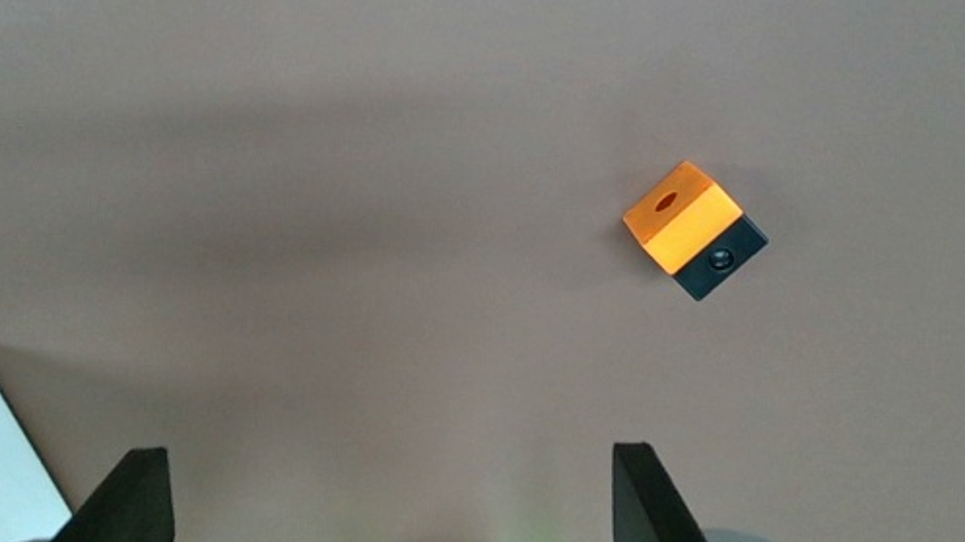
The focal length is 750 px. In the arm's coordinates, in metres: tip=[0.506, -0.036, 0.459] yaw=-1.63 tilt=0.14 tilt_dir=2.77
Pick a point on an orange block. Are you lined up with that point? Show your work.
Orange block: at (684, 212)
Going straight down, the gripper lands at: (446, 114)
Offset right in the picture ≈ 0.177 m
Offset up in the picture ≈ -0.063 m
Picture right, in the arm's axes = (cos(yaw), sin(yaw)) = (cos(-1.63), sin(-1.63)) = (-0.059, -0.998)
Picture up, in the arm's axes = (-sin(yaw), cos(yaw)) = (0.998, -0.059)
Move = offset right × picture right + offset up × picture up = 0.177 × (-0.059, -0.998) + (-0.063) × (0.998, -0.059) = (-0.073, -0.173) m
Goal = tip + move = (0.506, -0.036) + (-0.073, -0.173) = (0.433, -0.209) m
Distance to move = √((-0.073)² + (-0.173)²) = 0.188 m
Lined up (within 0.02 m)? 0.188 ≥ 0.02, so no
